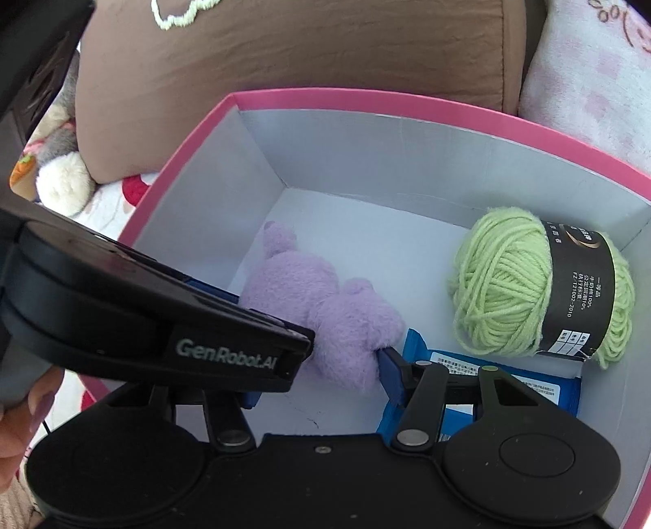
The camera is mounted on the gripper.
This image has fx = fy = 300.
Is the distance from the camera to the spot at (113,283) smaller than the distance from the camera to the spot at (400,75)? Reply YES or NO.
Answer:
YES
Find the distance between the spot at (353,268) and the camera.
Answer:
about 21.6 cm
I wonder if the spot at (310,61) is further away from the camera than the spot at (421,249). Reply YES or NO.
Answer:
NO
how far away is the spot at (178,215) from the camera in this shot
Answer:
about 17.6 cm
